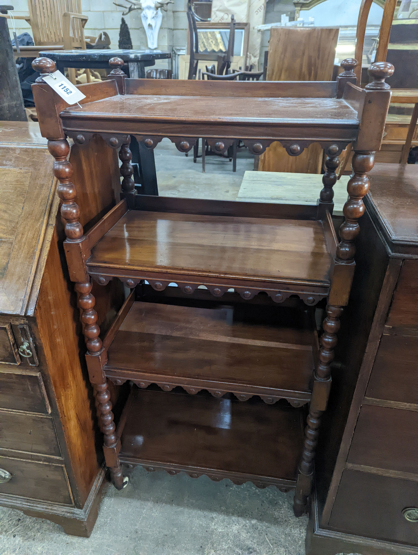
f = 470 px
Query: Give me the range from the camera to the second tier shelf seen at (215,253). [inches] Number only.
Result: 47.0
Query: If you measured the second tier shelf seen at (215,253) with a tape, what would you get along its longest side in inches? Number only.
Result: 23.9
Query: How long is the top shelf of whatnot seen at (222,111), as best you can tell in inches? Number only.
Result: 29.2
